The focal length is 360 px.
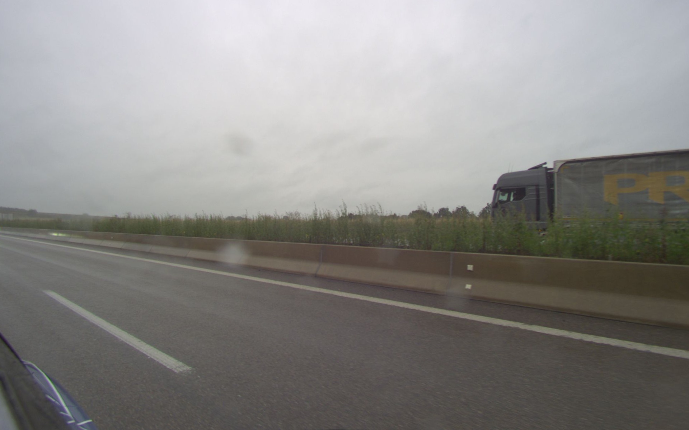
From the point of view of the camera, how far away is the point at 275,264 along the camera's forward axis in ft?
33.6

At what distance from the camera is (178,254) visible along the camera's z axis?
14126 millimetres

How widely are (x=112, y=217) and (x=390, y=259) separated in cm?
2111

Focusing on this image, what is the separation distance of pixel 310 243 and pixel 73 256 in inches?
485

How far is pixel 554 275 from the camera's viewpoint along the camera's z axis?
19.0 ft

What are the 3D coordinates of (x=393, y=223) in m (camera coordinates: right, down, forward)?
(1.40, 0.25, 9.20)

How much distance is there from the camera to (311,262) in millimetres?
9538

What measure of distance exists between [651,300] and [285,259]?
25.5 feet

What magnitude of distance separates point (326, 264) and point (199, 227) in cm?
815

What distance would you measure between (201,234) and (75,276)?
5.29m

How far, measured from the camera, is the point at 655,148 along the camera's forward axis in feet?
43.7

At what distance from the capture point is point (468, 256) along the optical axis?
6708 mm

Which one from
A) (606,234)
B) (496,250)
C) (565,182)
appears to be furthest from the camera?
(565,182)

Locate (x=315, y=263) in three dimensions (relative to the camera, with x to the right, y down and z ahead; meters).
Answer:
(-0.60, 1.26, 9.27)

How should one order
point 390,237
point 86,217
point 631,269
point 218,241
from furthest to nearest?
point 86,217
point 218,241
point 390,237
point 631,269

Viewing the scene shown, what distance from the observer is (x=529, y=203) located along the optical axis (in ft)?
53.9

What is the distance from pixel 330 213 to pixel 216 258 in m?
4.73

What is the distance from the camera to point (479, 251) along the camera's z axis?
7.15 meters

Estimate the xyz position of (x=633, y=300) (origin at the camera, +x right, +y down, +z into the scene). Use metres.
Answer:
(4.15, 1.19, 5.04)

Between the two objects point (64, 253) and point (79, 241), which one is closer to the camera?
point (64, 253)

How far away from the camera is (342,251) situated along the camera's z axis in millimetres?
8791

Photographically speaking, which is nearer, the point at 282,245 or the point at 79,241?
the point at 282,245

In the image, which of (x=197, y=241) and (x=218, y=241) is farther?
(x=197, y=241)
